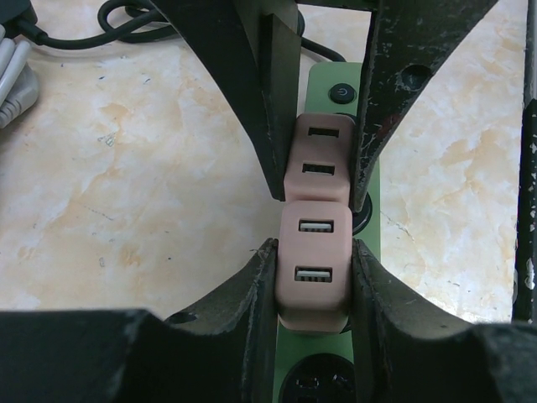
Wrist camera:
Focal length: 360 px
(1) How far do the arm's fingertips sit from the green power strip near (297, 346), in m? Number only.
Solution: 0.042
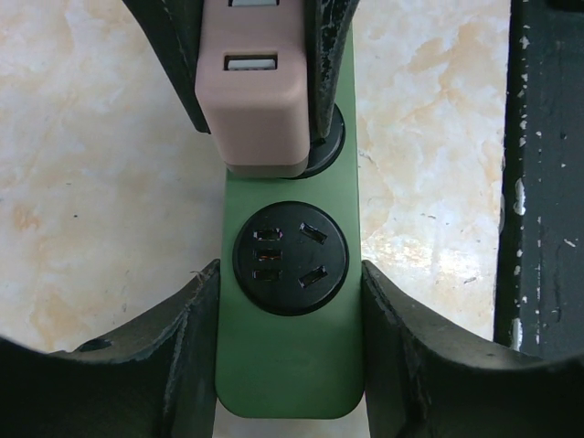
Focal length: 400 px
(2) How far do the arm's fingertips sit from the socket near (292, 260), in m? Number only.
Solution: 0.027
